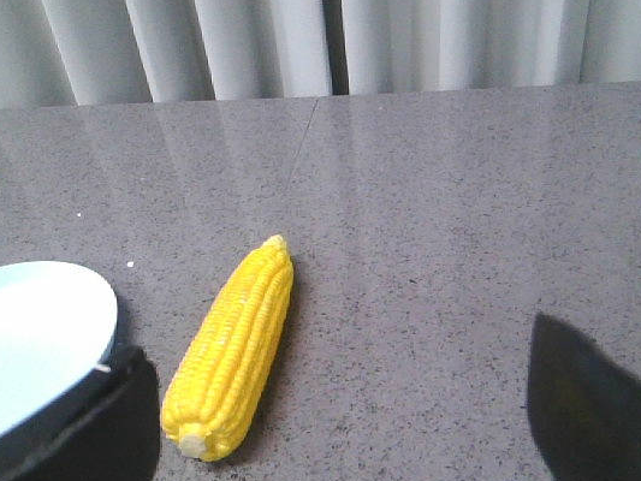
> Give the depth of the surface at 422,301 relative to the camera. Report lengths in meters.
Roughly 0.424m.
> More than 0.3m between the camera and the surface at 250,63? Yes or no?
yes
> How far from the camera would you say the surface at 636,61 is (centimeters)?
It's roughly 68.8cm from the lens.
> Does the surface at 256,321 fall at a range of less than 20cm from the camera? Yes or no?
no
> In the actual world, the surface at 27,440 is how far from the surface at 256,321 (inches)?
About 11.1in.
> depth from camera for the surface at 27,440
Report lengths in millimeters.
The depth is 83mm.
